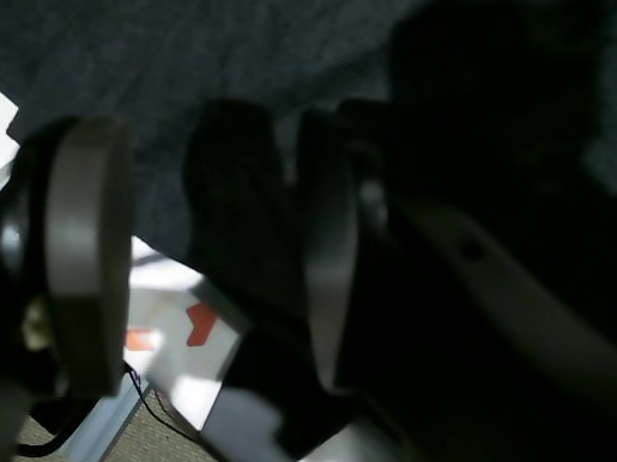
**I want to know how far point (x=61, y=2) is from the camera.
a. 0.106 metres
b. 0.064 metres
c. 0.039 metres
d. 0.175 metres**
d.

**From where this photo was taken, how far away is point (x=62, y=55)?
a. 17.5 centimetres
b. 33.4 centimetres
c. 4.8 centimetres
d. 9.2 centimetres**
a.

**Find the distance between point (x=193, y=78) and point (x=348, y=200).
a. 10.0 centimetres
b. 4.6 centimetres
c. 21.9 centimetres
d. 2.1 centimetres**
a.

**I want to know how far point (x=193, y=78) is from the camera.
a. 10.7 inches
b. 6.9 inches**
b.

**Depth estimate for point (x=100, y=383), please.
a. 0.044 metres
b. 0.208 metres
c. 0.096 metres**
c.

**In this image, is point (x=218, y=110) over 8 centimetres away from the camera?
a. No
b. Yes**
b.

